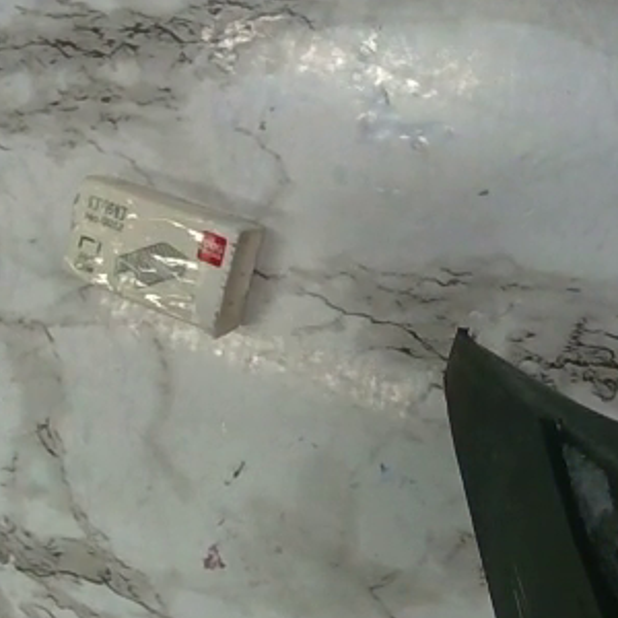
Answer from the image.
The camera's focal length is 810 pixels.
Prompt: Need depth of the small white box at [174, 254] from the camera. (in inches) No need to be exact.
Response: It's 9 inches away.

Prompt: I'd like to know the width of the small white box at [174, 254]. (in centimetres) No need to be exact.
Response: About 3 centimetres across.

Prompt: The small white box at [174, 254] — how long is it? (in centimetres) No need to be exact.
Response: Maybe 5 centimetres.

